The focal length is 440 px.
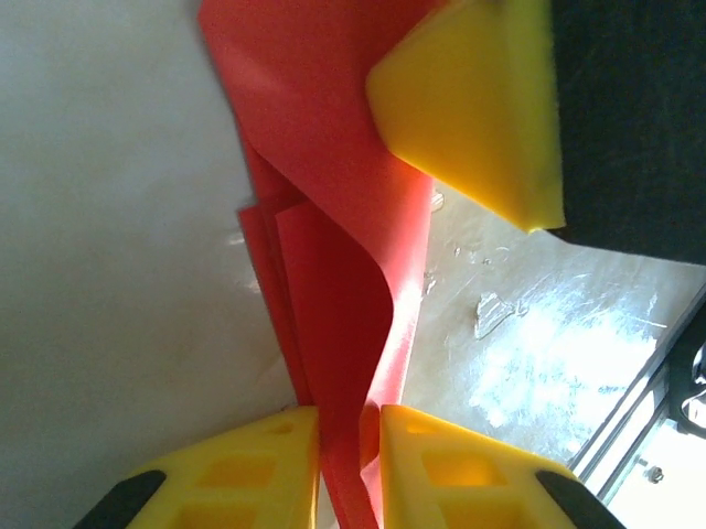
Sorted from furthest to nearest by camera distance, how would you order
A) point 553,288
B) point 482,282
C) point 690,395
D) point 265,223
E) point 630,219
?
point 690,395 → point 553,288 → point 482,282 → point 265,223 → point 630,219

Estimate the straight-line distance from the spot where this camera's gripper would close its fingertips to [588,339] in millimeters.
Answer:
117

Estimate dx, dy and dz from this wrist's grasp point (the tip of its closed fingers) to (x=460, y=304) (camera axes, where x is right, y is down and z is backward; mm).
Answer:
(30, -25, -21)

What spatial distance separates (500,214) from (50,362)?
0.07 meters

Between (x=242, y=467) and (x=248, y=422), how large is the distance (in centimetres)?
1.2

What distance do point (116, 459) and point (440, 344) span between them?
76 mm

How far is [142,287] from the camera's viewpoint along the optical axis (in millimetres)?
67

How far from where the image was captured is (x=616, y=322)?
17.7cm

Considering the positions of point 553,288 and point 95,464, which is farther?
point 553,288

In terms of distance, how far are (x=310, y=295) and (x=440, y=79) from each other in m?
0.04

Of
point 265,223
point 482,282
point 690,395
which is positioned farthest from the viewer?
point 690,395

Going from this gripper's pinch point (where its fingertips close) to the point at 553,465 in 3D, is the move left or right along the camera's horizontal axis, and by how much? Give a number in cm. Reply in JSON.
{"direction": "right", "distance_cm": 3.1}

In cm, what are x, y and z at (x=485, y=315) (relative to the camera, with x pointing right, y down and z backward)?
(3.9, 1.3, -12.2)

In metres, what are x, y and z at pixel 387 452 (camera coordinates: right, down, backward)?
(0.007, 0.033, -0.076)

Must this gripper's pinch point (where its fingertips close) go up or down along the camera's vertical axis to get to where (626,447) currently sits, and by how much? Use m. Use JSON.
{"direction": "down", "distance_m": 0.058}

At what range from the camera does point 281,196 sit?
0.08 metres

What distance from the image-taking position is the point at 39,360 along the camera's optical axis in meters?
0.06

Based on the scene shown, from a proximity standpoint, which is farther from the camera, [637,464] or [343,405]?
[637,464]

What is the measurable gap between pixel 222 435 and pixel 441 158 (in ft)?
0.20

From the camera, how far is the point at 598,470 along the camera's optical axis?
20.4 cm

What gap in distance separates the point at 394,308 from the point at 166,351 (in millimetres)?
44

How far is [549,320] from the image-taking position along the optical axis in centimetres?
14.4

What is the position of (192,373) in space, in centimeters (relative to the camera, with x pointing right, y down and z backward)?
(-2.7, 1.8, -7.5)

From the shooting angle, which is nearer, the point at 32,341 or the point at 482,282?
the point at 32,341

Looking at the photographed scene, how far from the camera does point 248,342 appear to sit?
0.08 m

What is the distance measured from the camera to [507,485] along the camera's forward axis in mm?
61

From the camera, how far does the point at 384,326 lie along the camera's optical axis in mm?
89
